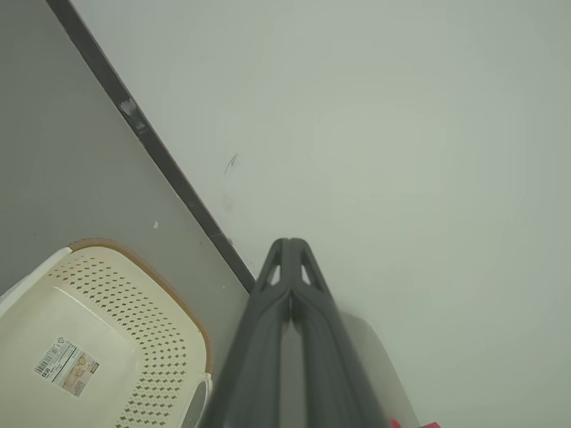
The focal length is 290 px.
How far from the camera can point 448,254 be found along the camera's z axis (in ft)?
2.135

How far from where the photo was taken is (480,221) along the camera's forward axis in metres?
0.590

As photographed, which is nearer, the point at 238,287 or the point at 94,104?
the point at 94,104

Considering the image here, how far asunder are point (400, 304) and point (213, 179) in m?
0.572

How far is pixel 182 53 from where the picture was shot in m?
0.559

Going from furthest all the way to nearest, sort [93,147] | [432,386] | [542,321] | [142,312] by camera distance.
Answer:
[432,386]
[542,321]
[93,147]
[142,312]

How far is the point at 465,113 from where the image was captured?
49.6 centimetres

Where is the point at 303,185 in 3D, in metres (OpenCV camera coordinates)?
(0.040, -0.063, 0.652)

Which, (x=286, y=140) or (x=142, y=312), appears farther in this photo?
(x=286, y=140)

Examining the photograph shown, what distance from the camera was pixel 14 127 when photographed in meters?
0.456

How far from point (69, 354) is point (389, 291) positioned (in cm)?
66.6

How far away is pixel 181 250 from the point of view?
702 mm

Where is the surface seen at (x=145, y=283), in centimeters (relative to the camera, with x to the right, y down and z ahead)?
(-20.6, 10.4, 44.0)

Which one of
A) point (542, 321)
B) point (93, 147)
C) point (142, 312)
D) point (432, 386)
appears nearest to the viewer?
point (142, 312)

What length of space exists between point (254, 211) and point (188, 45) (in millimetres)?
374

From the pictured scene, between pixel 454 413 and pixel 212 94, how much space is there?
122.8 centimetres

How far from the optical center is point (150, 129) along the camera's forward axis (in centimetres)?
66.3

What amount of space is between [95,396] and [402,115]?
685 mm

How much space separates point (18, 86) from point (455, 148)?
769mm

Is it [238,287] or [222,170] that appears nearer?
[222,170]

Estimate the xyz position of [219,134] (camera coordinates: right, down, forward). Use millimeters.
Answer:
(-140, -170, 634)

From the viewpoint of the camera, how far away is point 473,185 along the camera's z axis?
0.558 meters

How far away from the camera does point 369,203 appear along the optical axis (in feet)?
2.085
